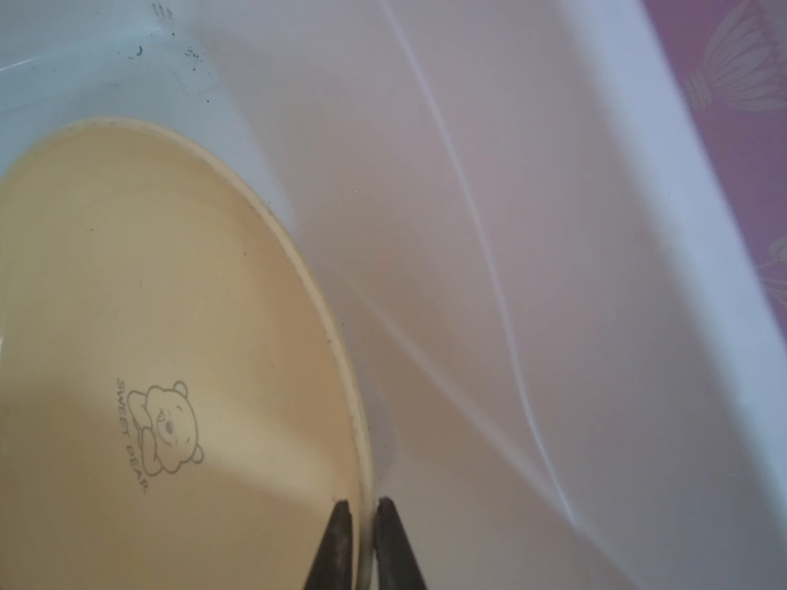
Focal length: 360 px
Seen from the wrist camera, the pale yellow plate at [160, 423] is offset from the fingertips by 7.6 centimeters left.
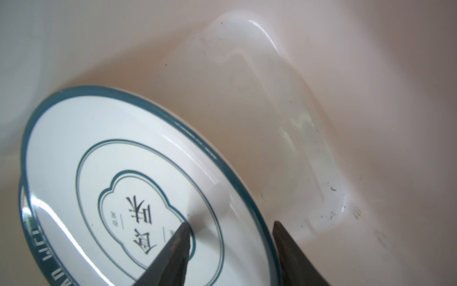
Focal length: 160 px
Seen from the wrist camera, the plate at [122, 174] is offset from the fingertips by 6.9 centimeters left.
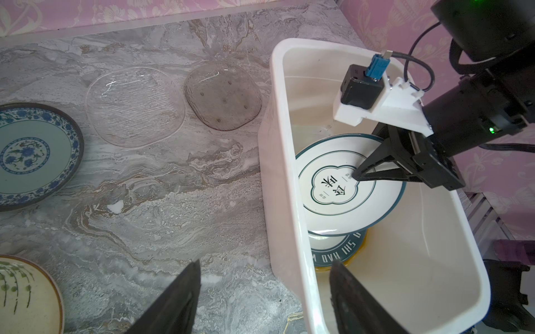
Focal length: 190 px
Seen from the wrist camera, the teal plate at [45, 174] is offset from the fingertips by 32.3 centimeters left.
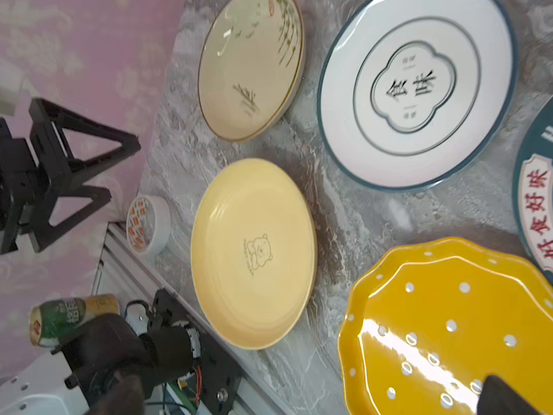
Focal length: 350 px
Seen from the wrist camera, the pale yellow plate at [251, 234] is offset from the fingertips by 7.0 centimeters left.
